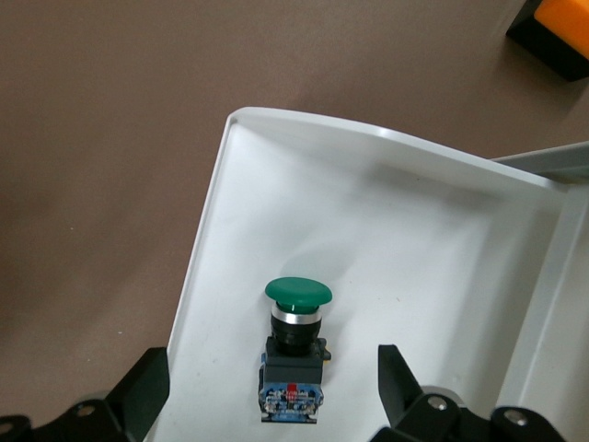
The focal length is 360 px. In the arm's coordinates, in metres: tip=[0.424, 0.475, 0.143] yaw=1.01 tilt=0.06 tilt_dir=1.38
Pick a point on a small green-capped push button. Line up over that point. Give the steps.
Small green-capped push button: pixel (296, 345)
Where the gripper would land: (273, 321)
Offset right in the picture ≈ 0.013 m
Offset up in the picture ≈ -0.014 m
Picture right, in the arm's axes = (cos(yaw), sin(yaw)) = (cos(1.01), sin(1.01)) = (0.532, 0.847)
Picture up, in the arm's axes = (-sin(yaw), cos(yaw)) = (-0.847, 0.532)
Move = offset right × picture right + offset up × picture up = 0.013 × (0.532, 0.847) + (-0.014) × (-0.847, 0.532) = (0.019, 0.004) m
Target = tip + move = (0.424, 0.475) + (0.019, 0.004) = (0.443, 0.479) m
Distance to move = √(0.019² + 0.004²) = 0.019 m
Lined up already (within 0.02 m)? 0.019 < 0.02, so yes
